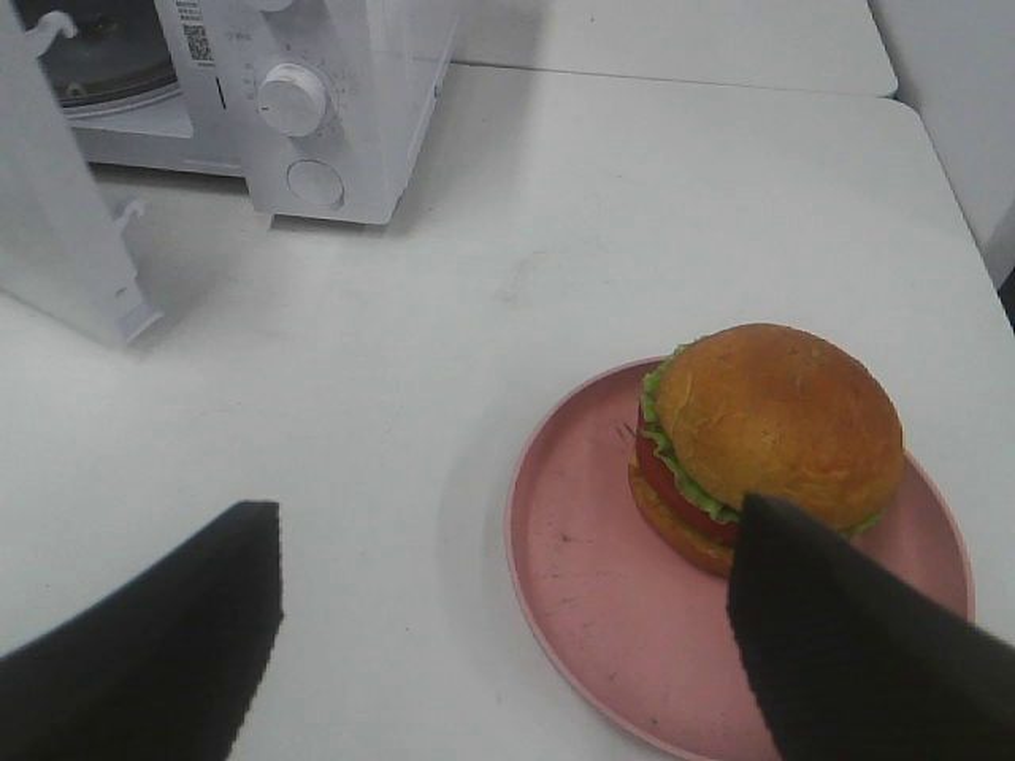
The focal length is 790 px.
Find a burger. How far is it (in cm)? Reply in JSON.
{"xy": [769, 420], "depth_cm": 32.5}
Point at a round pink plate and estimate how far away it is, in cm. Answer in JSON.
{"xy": [581, 596], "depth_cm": 37.3}
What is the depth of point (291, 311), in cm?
49.4
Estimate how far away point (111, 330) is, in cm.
45.5
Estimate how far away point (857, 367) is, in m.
0.34
